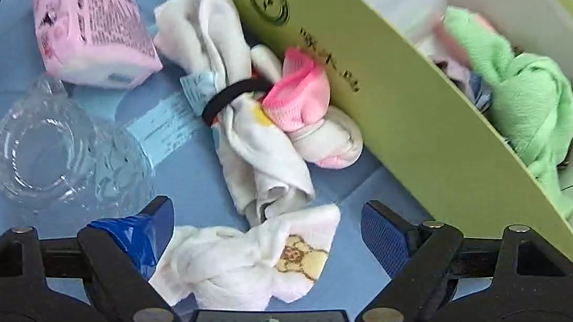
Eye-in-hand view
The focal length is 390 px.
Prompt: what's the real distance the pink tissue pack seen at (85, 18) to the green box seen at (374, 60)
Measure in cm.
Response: approximately 14.5 centimeters

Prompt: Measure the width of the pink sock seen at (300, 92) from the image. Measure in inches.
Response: approximately 1.2 inches

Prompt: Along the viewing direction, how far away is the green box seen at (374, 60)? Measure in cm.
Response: approximately 17.8 centimeters

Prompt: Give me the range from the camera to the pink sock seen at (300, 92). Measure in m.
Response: approximately 0.200 meters

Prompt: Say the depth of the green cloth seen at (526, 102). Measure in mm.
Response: approximately 200 millimeters

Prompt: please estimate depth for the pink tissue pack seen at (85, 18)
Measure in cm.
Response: approximately 18.1 centimeters

